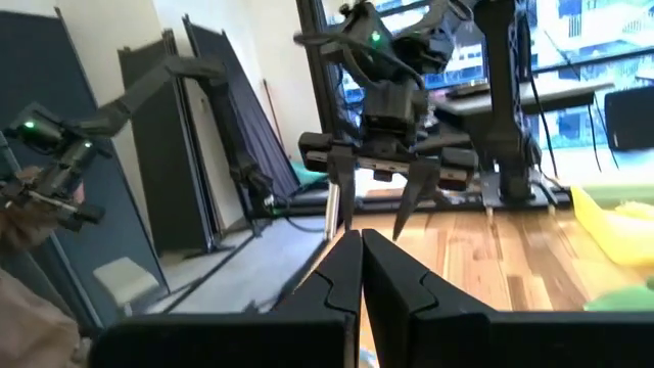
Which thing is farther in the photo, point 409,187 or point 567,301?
point 567,301

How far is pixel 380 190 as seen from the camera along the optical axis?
0.866 metres

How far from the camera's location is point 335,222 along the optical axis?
2.358 feet

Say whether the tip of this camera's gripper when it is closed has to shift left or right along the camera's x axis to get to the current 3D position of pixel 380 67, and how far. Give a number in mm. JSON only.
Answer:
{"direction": "right", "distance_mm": 39}

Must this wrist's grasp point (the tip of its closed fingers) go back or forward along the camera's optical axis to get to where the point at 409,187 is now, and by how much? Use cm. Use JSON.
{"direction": "forward", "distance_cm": 21.2}

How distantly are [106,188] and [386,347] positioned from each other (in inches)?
91.10

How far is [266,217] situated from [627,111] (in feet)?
10.613

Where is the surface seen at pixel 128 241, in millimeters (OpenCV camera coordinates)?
(-1268, 358, 2029)

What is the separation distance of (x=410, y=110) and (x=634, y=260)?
380mm

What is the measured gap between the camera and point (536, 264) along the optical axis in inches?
18.94

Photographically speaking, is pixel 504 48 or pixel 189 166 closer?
pixel 504 48

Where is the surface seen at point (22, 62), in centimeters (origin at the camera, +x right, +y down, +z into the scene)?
(-155.1, -60.3, 163.9)

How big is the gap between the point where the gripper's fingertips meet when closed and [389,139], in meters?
0.250

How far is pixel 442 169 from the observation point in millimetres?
341

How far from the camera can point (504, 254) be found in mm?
521

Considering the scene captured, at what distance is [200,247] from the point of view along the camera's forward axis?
2.760 meters

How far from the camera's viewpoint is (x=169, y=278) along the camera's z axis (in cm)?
241.0

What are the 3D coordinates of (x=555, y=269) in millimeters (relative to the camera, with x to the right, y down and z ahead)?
(311, 120, 461)

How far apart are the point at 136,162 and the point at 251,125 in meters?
1.012

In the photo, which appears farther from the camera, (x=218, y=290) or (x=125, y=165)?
(x=125, y=165)

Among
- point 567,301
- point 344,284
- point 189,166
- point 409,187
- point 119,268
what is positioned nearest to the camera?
point 344,284

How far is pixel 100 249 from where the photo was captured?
1.864 meters

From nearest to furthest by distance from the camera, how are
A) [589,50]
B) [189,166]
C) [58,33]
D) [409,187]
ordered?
[409,187] < [58,33] < [189,166] < [589,50]

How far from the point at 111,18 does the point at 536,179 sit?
302.9 cm

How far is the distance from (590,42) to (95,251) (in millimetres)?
4044

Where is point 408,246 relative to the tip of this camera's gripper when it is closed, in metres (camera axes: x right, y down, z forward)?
(0.124, 0.095, 0.490)

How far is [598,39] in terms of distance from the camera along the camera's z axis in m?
2.830
